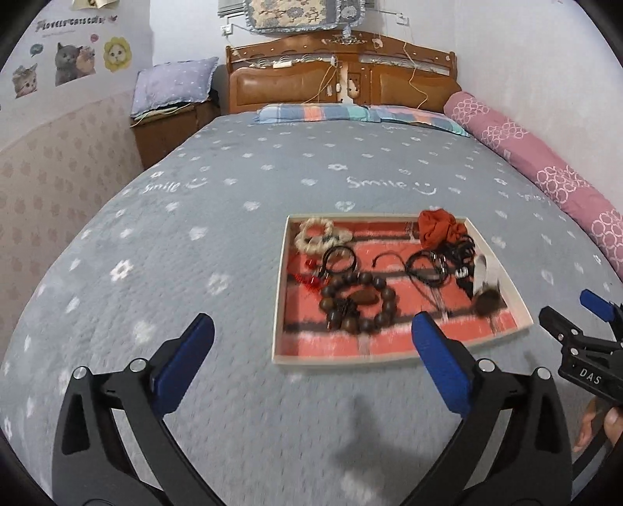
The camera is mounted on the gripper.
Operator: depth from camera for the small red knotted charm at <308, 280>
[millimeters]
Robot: 313 mm.
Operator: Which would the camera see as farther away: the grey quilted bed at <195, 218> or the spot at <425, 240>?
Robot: The grey quilted bed at <195, 218>.
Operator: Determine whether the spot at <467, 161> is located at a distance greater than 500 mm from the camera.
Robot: Yes.
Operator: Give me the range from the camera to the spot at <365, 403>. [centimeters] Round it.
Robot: 20 cm.
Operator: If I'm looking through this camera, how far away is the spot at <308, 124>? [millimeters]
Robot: 1092 mm.
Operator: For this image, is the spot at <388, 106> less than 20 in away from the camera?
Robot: No.
